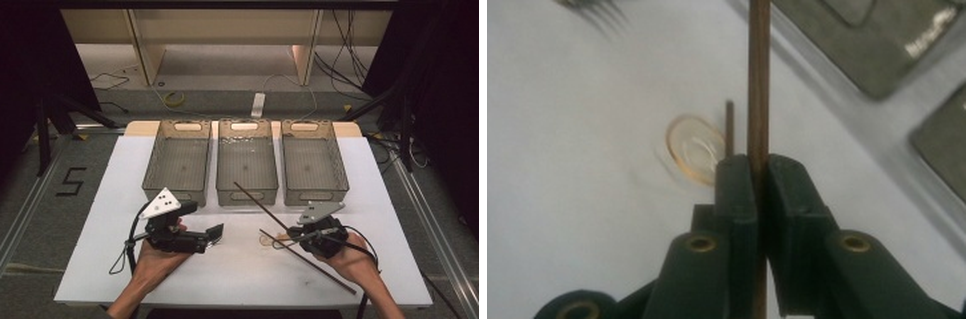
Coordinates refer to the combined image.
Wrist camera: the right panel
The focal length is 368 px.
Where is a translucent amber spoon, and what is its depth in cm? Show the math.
Pixel: (696, 149)
Endpoints: (682, 171), (708, 121)
Size in pixels = √((708 − 682)² + (171 − 121)²) = 56 px
Physical size ≈ 3.2 cm
Depth = focal length × physical size ÷ size in pixels = 368 × 3.2 ÷ 56 = 21.0 cm
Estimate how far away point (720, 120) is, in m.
0.21
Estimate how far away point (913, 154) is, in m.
0.21
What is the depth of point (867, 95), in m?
0.22
